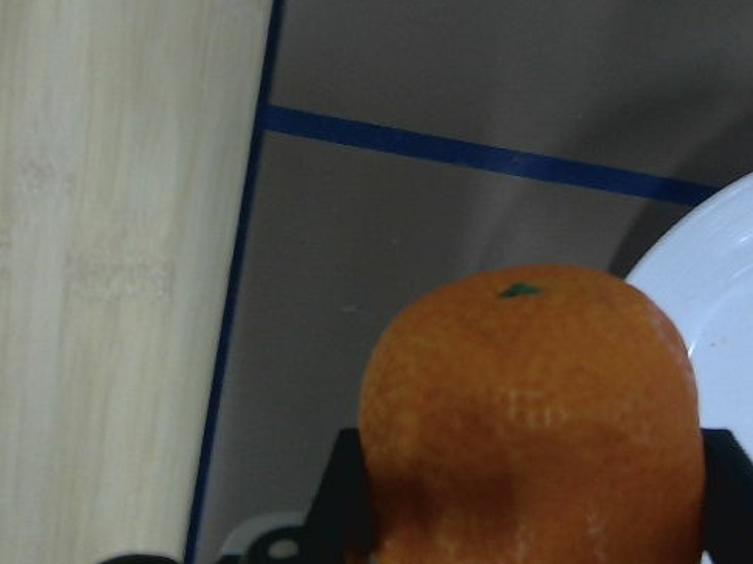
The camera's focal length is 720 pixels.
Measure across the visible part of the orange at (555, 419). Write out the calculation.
Actual size ≈ 6.7 cm
Edges: (359, 419), (698, 419)
Apparent size = 698 - 359 = 339 px
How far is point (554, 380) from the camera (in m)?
0.132
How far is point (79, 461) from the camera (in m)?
0.292
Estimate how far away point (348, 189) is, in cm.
27.9
